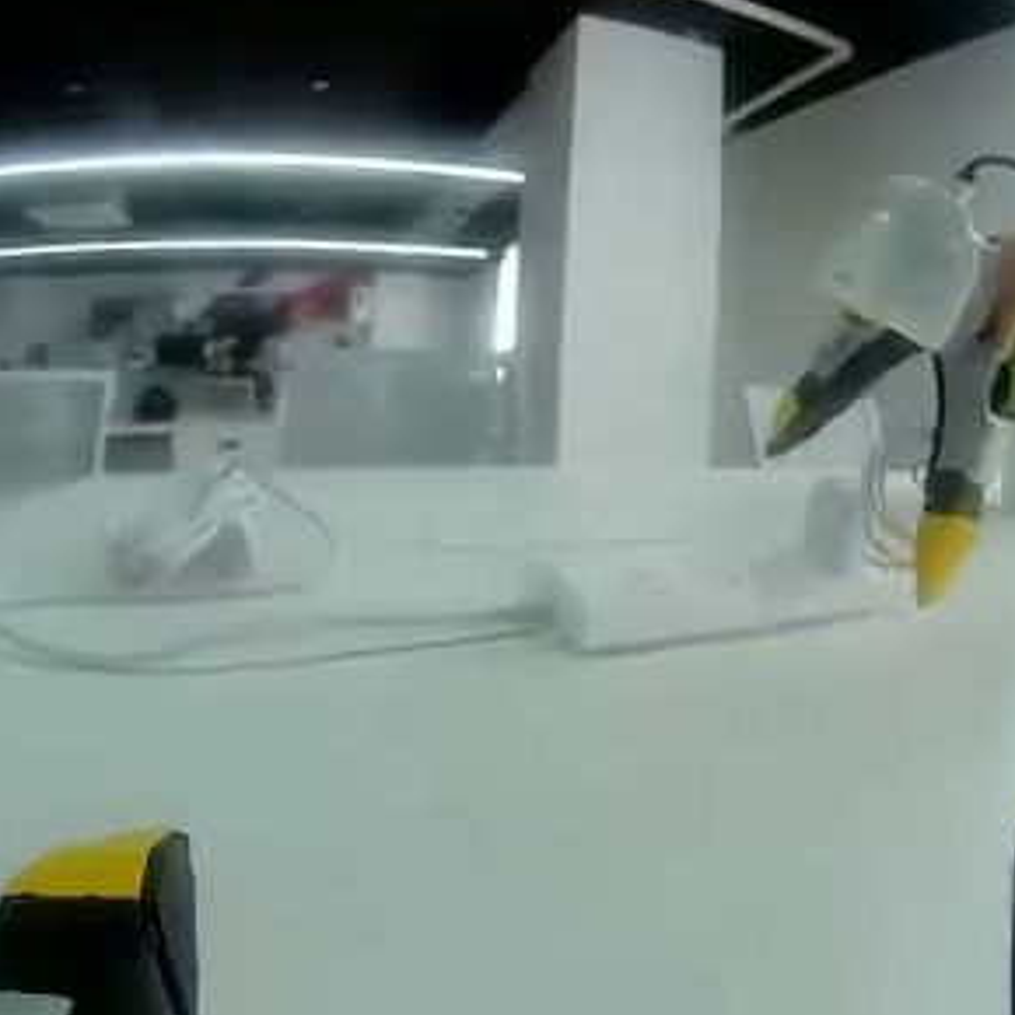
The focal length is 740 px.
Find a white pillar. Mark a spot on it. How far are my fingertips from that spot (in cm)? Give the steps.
Where the fingertips would meet: pixel (564, 775), depth ≈ 12.4 cm
White pillar: pixel (610, 124), depth ≈ 268.3 cm
Forward = object depth - fingertip depth = 268.3 - 12.4 = 255.9 cm
Right of the fingertips ≈ 12.7 cm
Down from the fingertips ≈ -149.3 cm
Distance = sqrt(forward^2 + right^2 + down^2) = sqrt(255.9^2 + 12.7^2 + (-149.3)^2) = 296.5 cm
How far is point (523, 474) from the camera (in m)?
1.028
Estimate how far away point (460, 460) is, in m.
1.357
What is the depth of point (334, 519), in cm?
66.0
